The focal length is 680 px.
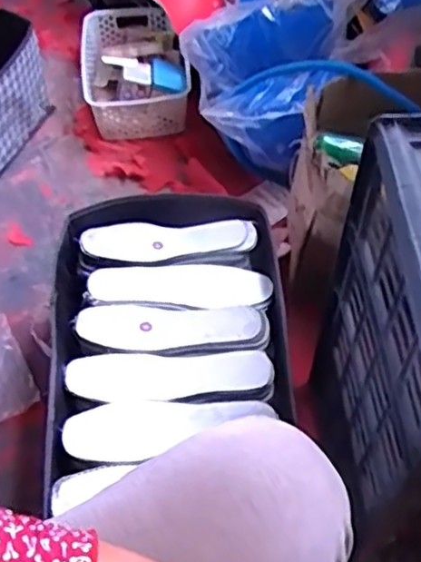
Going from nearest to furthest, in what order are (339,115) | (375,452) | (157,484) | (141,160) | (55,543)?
(55,543)
(157,484)
(375,452)
(339,115)
(141,160)

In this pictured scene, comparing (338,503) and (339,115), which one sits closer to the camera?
(338,503)

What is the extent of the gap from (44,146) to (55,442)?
0.725 m

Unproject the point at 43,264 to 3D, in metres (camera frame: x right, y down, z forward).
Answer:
(-0.269, -0.026, 1.093)

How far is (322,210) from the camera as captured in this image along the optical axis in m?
0.870

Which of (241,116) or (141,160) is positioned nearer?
(241,116)

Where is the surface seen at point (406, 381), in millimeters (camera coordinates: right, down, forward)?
(162, 83, 557)

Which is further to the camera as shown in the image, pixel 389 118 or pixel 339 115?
pixel 339 115

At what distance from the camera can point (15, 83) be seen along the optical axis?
113.5 centimetres

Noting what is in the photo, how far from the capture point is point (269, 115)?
105.9 cm

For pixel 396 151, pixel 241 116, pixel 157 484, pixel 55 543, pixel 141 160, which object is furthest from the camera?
pixel 141 160

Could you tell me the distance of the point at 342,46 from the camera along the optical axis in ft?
3.579

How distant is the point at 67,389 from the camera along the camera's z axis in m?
0.778

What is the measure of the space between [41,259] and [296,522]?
32.02 inches

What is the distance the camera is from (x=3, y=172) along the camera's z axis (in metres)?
1.220

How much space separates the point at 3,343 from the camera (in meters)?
0.996

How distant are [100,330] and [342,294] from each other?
0.974ft

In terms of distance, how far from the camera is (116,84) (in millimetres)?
1291

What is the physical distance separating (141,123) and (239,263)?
0.458m

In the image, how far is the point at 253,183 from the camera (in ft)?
3.998

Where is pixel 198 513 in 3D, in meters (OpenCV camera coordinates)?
(-0.007, 0.128, 0.371)

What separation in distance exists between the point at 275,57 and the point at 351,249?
48.8 centimetres

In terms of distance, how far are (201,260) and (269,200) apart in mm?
312
